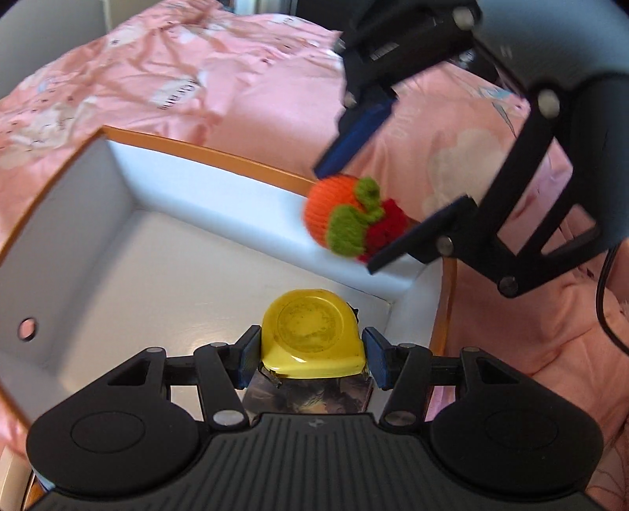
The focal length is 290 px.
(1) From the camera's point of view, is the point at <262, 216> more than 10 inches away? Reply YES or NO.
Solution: NO
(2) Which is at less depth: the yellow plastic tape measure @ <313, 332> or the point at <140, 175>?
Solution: the yellow plastic tape measure @ <313, 332>
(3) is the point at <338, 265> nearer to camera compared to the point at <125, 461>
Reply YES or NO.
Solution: NO
